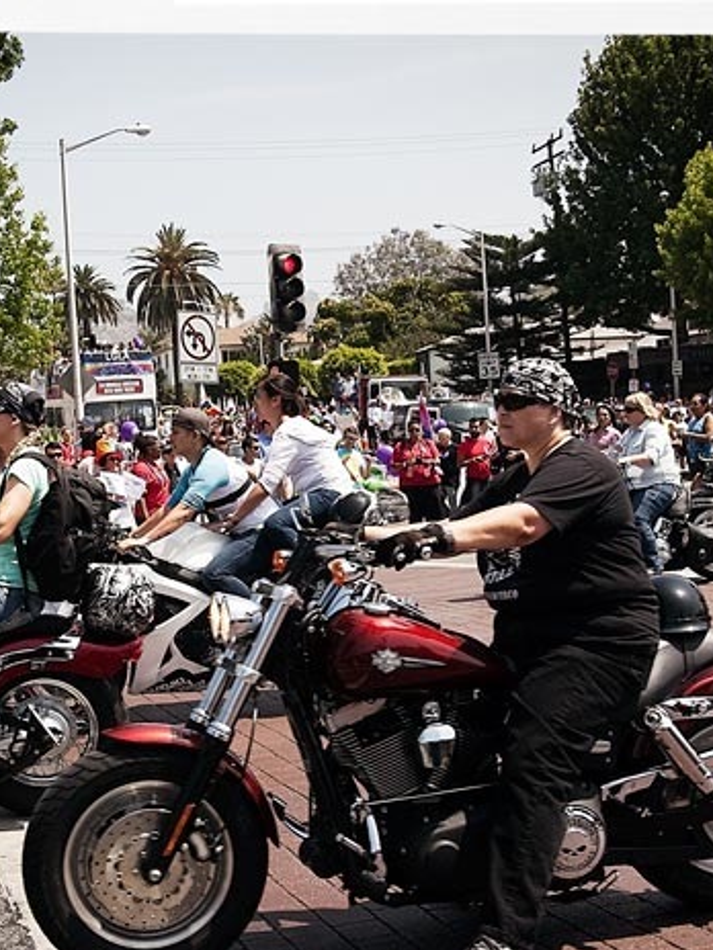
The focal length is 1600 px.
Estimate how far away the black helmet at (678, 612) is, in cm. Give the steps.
Endpoints: (679, 573), (679, 643)
Physical span ≈ 22.4 cm
Apparent span = 643 − 573 = 70 px
Distance = focal length × physical span / apparent span = 1600 × 22.4 / 70 = 512.0 cm
